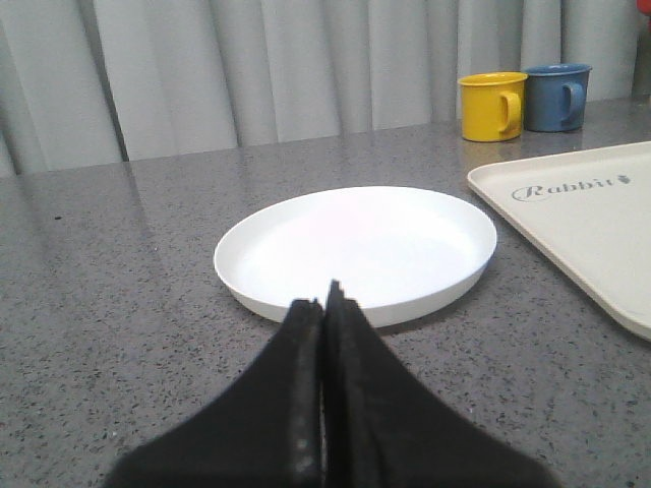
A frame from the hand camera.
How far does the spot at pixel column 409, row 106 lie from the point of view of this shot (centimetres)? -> 71.2 centimetres.
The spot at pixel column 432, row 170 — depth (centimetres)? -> 52.0 centimetres.
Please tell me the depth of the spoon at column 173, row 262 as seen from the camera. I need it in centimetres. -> I don't see a spoon.
